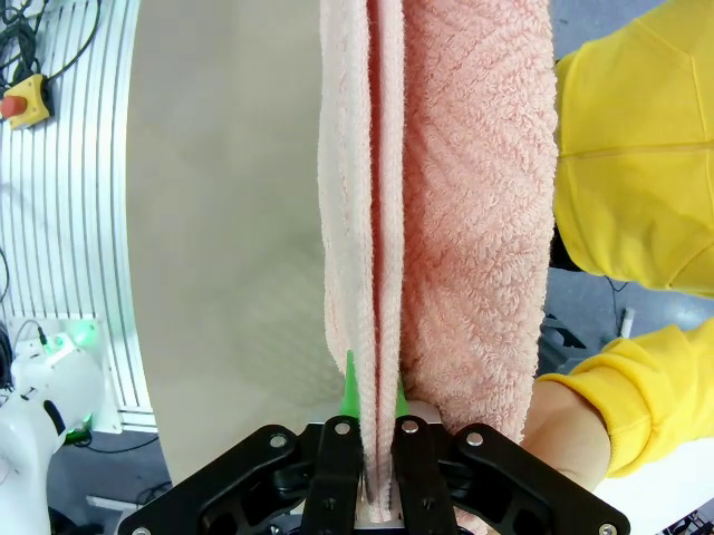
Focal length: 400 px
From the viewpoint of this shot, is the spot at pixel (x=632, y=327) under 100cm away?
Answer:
no
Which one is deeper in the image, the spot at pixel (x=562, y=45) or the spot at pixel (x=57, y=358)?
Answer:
Probably the spot at pixel (x=562, y=45).
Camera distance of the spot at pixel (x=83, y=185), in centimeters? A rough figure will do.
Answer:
Roughly 57cm from the viewpoint.
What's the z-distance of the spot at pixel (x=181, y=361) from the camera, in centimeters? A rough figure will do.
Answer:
I'd say 52cm.
